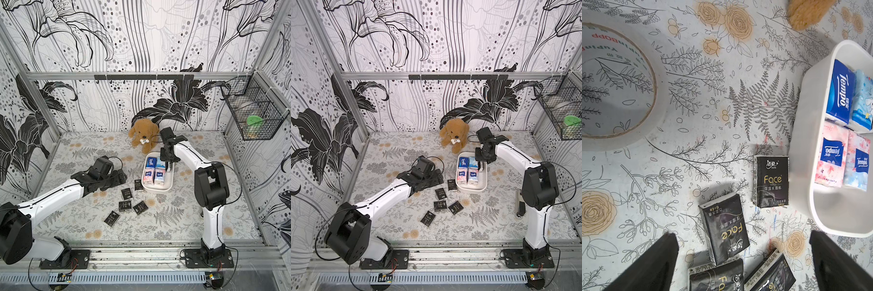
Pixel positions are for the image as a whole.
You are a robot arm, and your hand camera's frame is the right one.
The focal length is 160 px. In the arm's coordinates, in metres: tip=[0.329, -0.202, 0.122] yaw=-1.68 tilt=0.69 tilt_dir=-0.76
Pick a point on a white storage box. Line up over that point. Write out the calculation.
White storage box: pixel (845, 209)
Spot straight below the gripper: (698, 196)
Offset right in the image ~ 0.251 m
Offset up in the image ~ -0.043 m
Image right, in the arm's axes = (cos(yaw), sin(yaw)) = (cos(-1.68), sin(-1.68)) = (-0.109, -0.994)
Image up, in the arm's axes = (-sin(yaw), cos(yaw)) = (0.994, -0.109)
Move = offset right * image right + offset up * image up = 0.251 * (-0.109, -0.994) + (-0.043) * (0.994, -0.109) = (-0.070, -0.245) m
New position = tip + move = (0.329, -0.202) + (-0.070, -0.245) = (0.259, -0.447) m
Distance to move = sqrt((-0.070)**2 + (-0.245)**2) = 0.255 m
Already lined up (within 0.02 m)? 0.255 >= 0.02, so no
